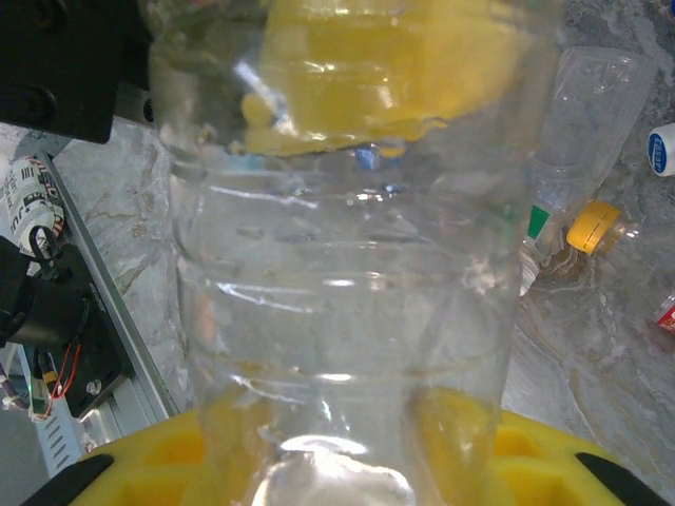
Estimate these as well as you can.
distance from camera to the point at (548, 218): 0.244 meters
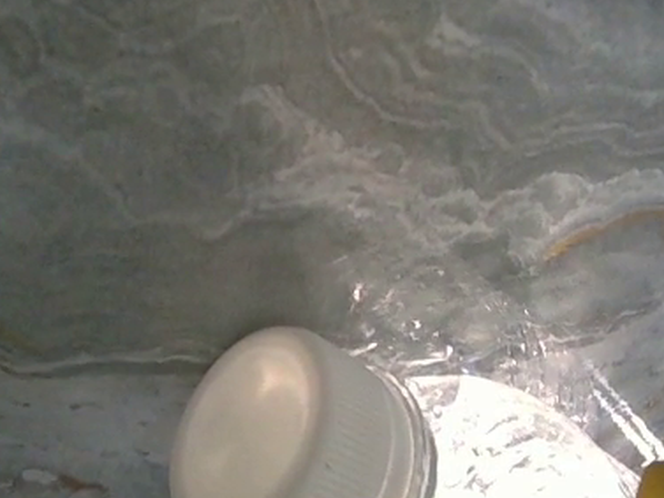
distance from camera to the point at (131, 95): 0.073 meters
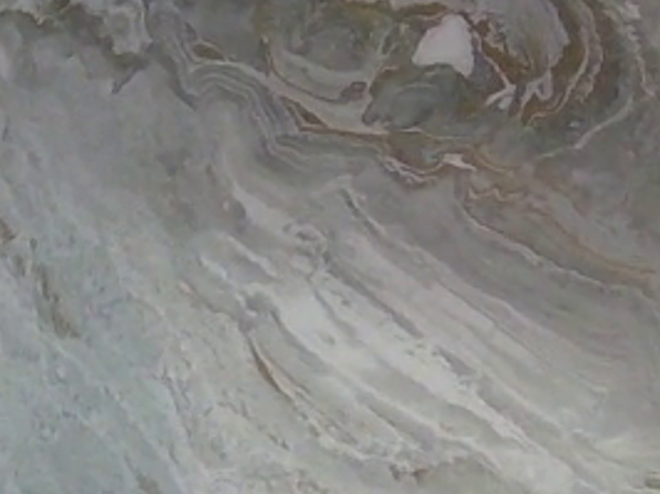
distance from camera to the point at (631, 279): 0.245 meters
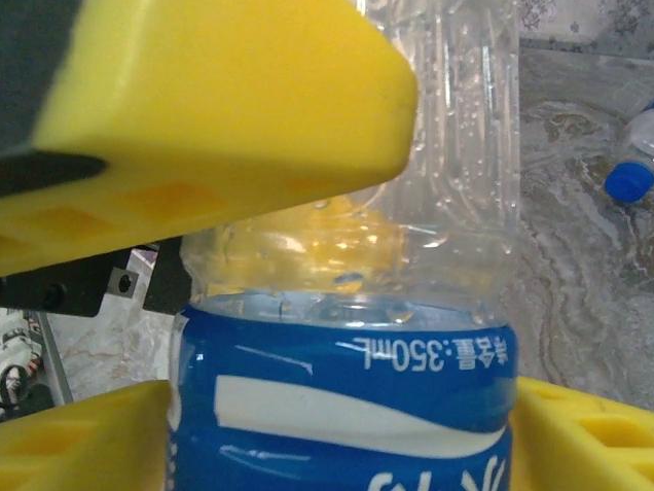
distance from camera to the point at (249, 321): 0.064 meters
